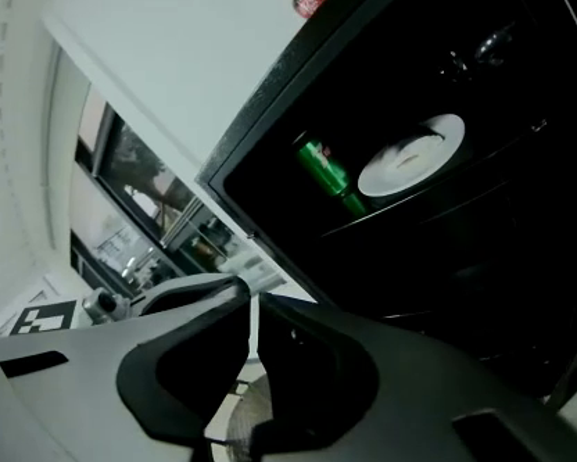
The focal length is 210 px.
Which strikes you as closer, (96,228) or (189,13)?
(189,13)

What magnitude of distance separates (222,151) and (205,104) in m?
0.461

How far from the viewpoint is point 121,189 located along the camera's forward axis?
116.9cm

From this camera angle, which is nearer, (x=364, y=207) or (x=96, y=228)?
(x=364, y=207)

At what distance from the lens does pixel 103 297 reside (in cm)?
13.1

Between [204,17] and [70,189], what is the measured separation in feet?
6.388

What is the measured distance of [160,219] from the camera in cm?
126.3

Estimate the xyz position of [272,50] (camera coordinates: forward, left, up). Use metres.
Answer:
(0.412, 0.025, 0.454)

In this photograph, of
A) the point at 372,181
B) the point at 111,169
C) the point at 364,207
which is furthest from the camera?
the point at 111,169

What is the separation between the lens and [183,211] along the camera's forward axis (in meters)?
1.173

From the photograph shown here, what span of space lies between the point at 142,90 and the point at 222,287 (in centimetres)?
76.5

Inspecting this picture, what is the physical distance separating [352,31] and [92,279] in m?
3.625

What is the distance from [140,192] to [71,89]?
860 mm

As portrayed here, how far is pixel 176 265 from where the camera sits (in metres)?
1.380

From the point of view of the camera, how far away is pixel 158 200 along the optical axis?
1.171 m

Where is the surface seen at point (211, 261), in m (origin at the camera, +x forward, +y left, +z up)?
(1.446, 0.545, -0.231)

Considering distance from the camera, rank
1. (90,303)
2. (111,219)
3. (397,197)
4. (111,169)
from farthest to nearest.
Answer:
(111,219) → (111,169) → (397,197) → (90,303)

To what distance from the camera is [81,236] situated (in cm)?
170.4

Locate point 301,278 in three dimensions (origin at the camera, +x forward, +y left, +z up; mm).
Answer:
(300, -19, -67)

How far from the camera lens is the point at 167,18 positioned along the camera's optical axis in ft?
1.185

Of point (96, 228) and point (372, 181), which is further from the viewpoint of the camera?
point (96, 228)

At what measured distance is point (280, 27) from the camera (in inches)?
14.66

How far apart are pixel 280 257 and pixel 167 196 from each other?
115.2 cm
